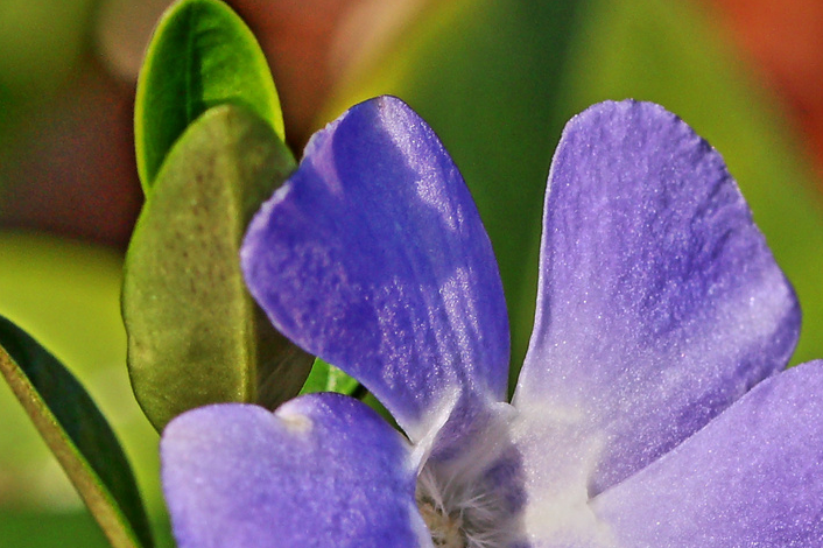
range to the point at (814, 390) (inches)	3.6
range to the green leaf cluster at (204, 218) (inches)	3.4
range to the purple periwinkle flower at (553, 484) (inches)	3.7
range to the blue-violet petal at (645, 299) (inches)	3.7
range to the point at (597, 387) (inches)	3.7
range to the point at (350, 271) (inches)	3.4
